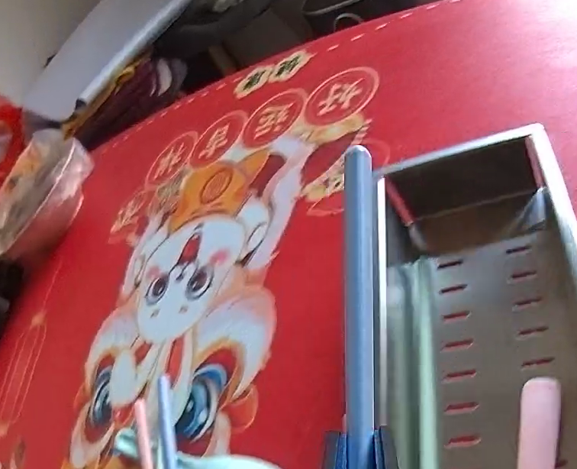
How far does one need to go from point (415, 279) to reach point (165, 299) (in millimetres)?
215

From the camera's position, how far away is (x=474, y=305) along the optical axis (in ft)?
0.72

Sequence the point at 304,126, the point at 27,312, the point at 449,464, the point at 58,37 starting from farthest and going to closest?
the point at 58,37, the point at 27,312, the point at 304,126, the point at 449,464

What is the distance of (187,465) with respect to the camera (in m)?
0.25

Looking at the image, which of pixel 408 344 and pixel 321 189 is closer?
pixel 408 344

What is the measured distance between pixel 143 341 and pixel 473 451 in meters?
0.27

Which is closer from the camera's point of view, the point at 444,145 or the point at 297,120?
the point at 444,145

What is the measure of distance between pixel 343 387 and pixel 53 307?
415 millimetres

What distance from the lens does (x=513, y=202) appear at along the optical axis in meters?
0.24

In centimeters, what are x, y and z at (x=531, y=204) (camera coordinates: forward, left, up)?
(23.5, -13.1, 2.1)

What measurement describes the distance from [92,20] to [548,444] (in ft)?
3.94

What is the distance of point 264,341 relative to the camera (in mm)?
284

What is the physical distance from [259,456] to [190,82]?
3.136 feet

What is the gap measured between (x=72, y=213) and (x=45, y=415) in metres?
0.30

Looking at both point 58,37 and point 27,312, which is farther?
point 58,37

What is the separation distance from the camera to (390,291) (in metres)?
0.21

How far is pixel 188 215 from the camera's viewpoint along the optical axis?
0.43 metres

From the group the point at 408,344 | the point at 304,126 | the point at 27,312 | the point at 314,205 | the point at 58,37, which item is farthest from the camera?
the point at 58,37

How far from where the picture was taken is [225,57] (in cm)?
111.7

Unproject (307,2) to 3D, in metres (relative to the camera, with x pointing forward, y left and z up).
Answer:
(1.047, -0.026, 0.565)

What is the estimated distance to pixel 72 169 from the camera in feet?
1.92

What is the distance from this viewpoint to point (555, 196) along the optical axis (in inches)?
7.23

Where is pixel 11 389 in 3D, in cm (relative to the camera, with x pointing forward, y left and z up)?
(47.7, 34.1, -16.2)
